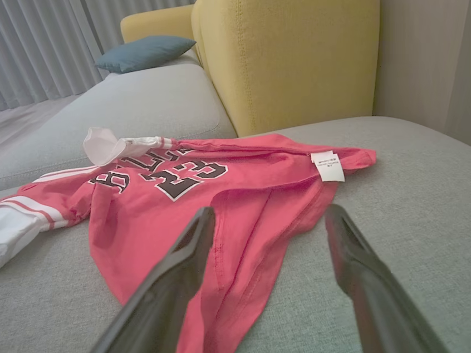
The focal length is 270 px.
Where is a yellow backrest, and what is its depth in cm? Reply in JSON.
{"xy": [286, 21], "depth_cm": 48.8}
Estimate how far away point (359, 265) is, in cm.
8.0
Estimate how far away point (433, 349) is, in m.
0.06
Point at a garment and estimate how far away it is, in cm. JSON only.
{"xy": [250, 176], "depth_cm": 30.0}
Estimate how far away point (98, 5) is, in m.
2.93
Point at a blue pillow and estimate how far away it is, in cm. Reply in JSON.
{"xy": [148, 52], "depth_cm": 150.8}
